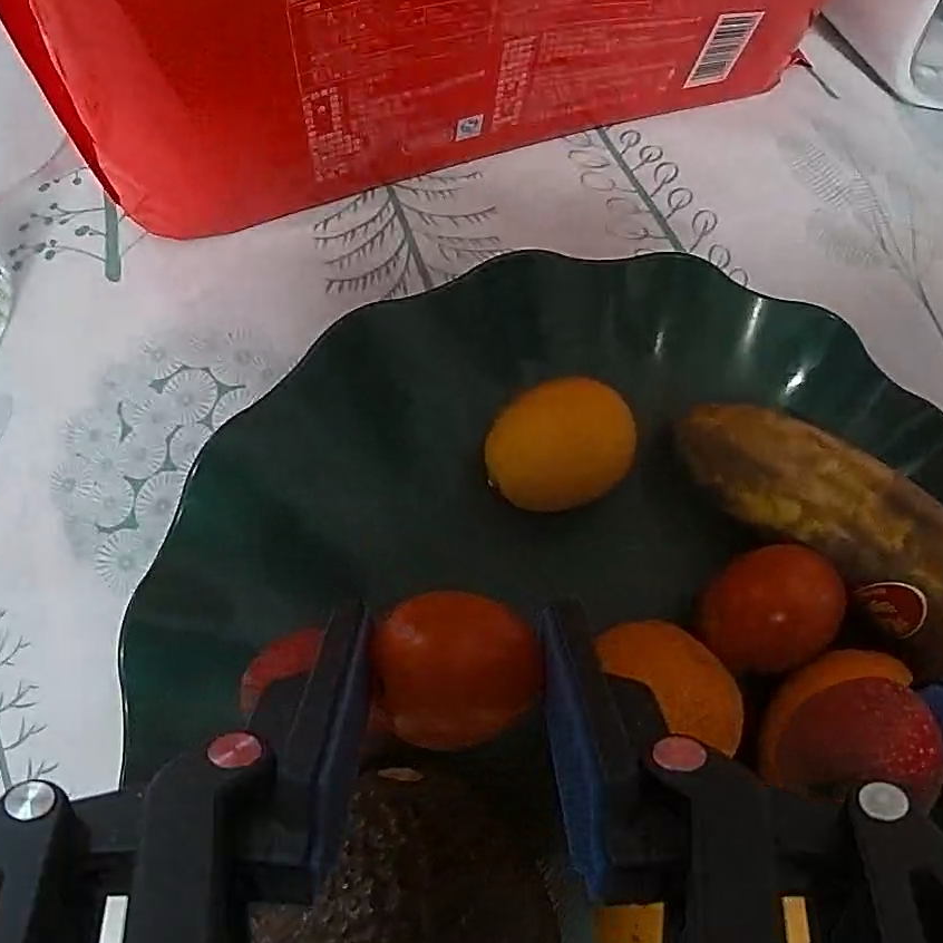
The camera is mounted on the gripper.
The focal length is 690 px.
### Hauling the brown banana over to the dark avocado, which side of the brown banana is the leading side, left or right?
left

### If this photo were rotated 90 degrees counterclockwise, would the brown banana end up below or above the small red tomato located at 456,669?
above

### Using top-left origin pixel coordinates, which of the dark avocado or the small red tomato located at 456,669 has the maximum vertical coordinate?
the dark avocado

